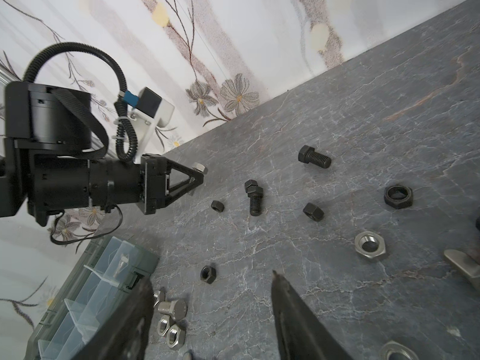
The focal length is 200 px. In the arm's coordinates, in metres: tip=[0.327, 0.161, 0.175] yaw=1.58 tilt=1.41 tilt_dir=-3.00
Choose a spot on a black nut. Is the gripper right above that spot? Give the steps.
Black nut: pixel (398, 195)
Where the gripper would land: (331, 357)
Gap right in the picture ≈ 0.119 m
Gap up in the picture ≈ 0.105 m
Picture right, in the arm's axes = (cos(yaw), sin(yaw)) = (cos(1.58), sin(1.58)) = (-0.009, 1.000)
Picture up, in the arm's axes = (-sin(yaw), cos(yaw)) = (-1.000, -0.009)
Move = gap right × picture right + gap up × picture up = 0.119 × (-0.009, 1.000) + 0.105 × (-1.000, -0.009) = (-0.106, 0.118) m
Target = tip + move = (0.327, 0.161) + (-0.106, 0.118) = (0.221, 0.279) m
Length of the move = √((-0.106)² + 0.118²) = 0.159 m
Lined up (within 0.02 m)? 0.159 ≥ 0.02, so no
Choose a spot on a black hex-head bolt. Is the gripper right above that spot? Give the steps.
Black hex-head bolt: pixel (308, 156)
Where the gripper would land: (331, 357)
Gap right in the picture ≈ 0.068 m (as if seen from straight overhead; perspective puts the point's pixel left of the landing spot)
Gap up in the picture ≈ 0.197 m
Picture right, in the arm's axes = (cos(yaw), sin(yaw)) = (cos(1.58), sin(1.58)) = (-0.009, 1.000)
Picture up, in the arm's axes = (-sin(yaw), cos(yaw)) = (-1.000, -0.009)
Move = gap right × picture right + gap up × picture up = 0.068 × (-0.009, 1.000) + 0.197 × (-1.000, -0.009) = (-0.198, 0.066) m
Target = tip + move = (0.327, 0.161) + (-0.198, 0.066) = (0.129, 0.227) m
Length of the move = √((-0.198)² + 0.066²) = 0.209 m
Lined up (within 0.02 m)? 0.209 ≥ 0.02, so no
